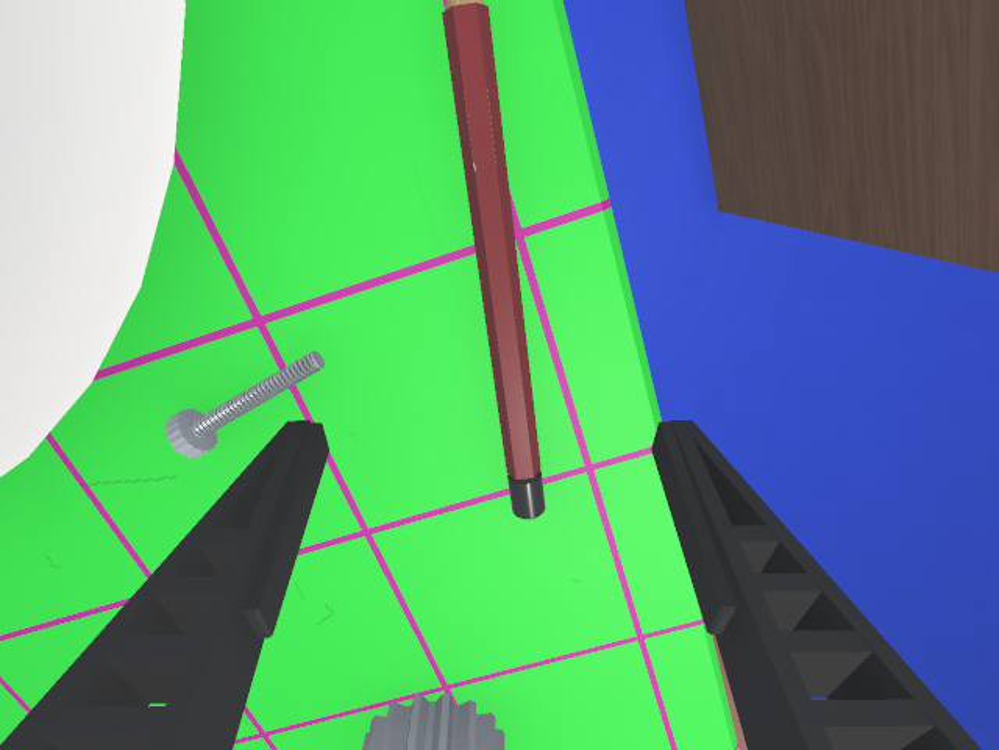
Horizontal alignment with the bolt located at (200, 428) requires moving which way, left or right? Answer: left
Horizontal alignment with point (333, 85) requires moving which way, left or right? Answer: left
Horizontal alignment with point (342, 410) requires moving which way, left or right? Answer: left
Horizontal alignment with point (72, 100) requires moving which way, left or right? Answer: left
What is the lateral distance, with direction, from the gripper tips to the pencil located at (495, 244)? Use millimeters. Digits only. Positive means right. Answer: 1
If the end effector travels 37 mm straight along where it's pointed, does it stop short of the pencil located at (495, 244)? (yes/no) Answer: no
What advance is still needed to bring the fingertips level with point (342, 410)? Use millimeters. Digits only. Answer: 12
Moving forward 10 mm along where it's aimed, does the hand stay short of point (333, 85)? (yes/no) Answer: yes
